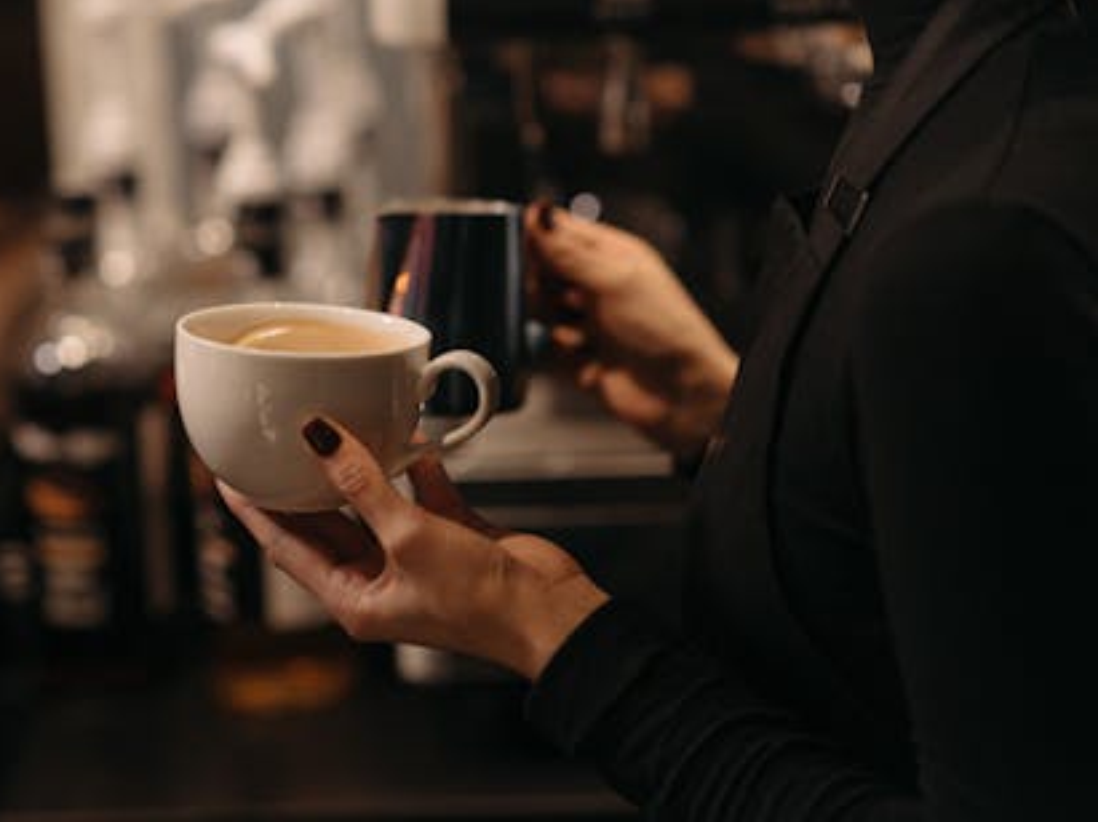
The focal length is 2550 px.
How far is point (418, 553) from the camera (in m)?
0.984
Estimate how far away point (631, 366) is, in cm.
134.8
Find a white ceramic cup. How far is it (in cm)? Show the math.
Location: (305, 388)
Endpoints: (180, 401), (498, 393)
Size in the image = √((498 − 180)² + (401 − 393)²) = 318 px
Physical size ≈ 12.5 cm
Depth = focal length × physical size ÷ size in the image = 2550 × 12.5 ÷ 318 = 100.2 cm
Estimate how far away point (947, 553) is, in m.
0.879
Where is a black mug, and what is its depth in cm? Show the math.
Location: (458, 286)
Endpoints: (426, 201), (506, 409)
Size in the image = √((506 − 426)² + (409 − 201)²) = 223 px
Physical size ≈ 10.6 cm
Depth = focal length × physical size ÷ size in the image = 2550 × 10.6 ÷ 223 = 121.2 cm
